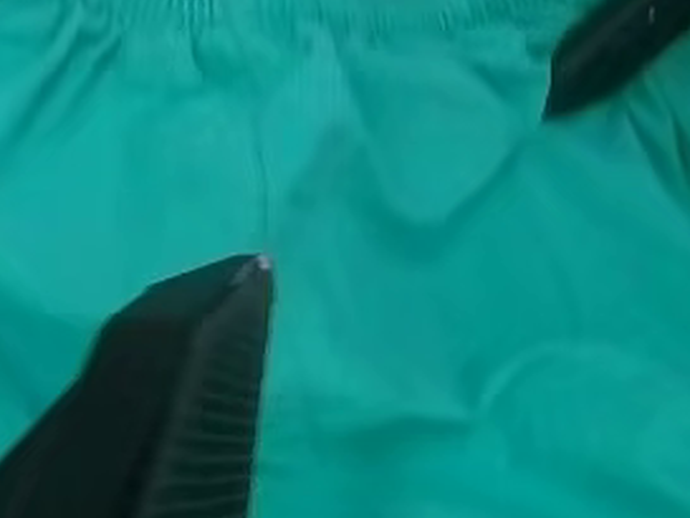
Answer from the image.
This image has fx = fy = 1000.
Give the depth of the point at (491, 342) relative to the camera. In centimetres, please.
28.8
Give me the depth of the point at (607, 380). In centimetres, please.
28.5
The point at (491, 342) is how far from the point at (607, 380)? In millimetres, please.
35
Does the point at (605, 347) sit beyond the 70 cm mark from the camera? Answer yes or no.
No.
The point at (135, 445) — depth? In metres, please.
0.070
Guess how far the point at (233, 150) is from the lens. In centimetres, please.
27.8
